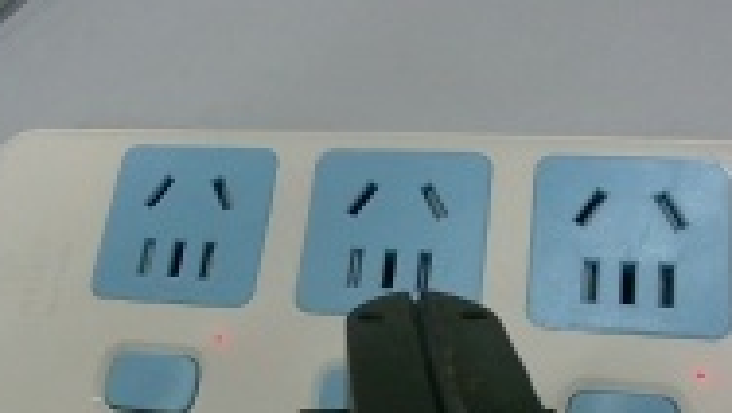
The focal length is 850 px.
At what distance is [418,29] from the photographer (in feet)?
0.71

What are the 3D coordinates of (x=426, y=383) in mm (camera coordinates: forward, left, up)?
(88, -6, -19)

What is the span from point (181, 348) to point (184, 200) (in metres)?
0.03

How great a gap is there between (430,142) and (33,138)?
3.41 inches

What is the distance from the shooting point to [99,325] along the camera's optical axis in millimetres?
160

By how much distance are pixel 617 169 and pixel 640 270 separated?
20mm

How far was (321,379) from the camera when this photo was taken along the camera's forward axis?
0.15m

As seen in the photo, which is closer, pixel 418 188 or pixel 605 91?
pixel 418 188

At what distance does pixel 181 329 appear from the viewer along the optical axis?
0.514 feet

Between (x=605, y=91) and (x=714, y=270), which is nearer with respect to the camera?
(x=714, y=270)

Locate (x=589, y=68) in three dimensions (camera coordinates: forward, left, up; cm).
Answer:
(20.3, -5.2, 3.2)

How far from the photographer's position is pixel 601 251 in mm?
149

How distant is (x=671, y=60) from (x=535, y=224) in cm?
7.1

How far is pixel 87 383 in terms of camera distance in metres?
0.15

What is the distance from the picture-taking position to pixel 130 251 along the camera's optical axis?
166mm

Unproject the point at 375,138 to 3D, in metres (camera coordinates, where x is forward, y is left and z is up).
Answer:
(0.168, -0.002, 0.013)

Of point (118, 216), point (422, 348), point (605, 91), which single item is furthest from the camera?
point (605, 91)

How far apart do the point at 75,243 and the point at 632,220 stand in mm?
107

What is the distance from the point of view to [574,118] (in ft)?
0.65

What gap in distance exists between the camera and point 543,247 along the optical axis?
0.497 feet

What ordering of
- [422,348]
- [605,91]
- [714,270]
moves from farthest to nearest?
[605,91] > [714,270] > [422,348]

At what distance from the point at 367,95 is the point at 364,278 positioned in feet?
0.22

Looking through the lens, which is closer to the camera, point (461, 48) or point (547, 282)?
point (547, 282)
